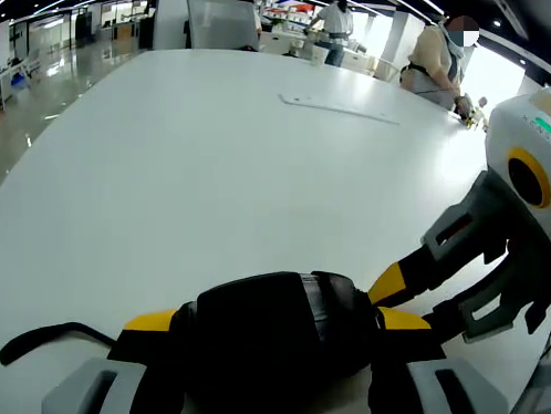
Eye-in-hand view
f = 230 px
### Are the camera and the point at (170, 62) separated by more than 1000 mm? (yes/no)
no

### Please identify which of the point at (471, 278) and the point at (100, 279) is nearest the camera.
the point at (100, 279)

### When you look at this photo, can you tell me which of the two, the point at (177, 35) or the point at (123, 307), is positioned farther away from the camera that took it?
the point at (177, 35)

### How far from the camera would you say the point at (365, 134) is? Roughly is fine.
407 mm

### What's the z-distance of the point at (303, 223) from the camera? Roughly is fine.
216 mm

